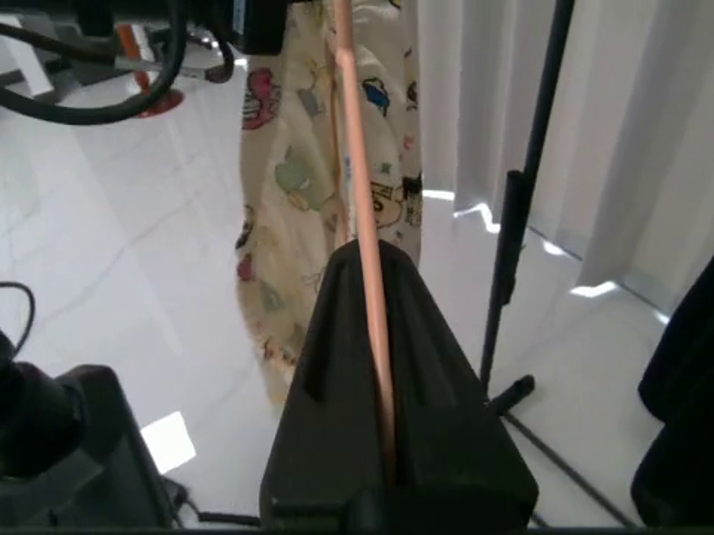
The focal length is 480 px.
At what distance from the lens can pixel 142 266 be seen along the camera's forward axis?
5.738 feet

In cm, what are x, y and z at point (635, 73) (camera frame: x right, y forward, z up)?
(63.3, 112.8, 44.3)

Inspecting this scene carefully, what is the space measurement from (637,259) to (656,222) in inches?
5.72

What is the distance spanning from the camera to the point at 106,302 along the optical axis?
1628mm

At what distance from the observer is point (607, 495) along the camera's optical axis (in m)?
1.101

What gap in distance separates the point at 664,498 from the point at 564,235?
3.189ft

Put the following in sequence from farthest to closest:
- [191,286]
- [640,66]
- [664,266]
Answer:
[191,286], [664,266], [640,66]

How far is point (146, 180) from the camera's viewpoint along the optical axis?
7.172 ft

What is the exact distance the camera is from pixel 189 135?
2.459 m

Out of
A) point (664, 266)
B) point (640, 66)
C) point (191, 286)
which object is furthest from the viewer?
point (191, 286)

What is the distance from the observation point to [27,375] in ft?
1.305

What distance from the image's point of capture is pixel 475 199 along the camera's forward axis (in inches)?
71.97

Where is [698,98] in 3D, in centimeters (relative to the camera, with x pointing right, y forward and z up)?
(72.8, 106.6, 36.1)

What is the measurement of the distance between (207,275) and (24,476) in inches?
51.79

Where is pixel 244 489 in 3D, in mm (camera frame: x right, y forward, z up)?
(-272, 1139, -536)

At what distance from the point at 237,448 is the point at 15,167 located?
218.8 cm

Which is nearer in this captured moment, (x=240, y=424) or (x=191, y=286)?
(x=240, y=424)

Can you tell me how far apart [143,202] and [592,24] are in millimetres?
1764

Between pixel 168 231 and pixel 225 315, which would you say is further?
pixel 168 231

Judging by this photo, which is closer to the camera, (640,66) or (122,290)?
(640,66)

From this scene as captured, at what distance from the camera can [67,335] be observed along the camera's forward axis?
5.027 feet

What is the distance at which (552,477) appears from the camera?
113.8 centimetres

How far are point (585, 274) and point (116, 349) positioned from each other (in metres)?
1.473
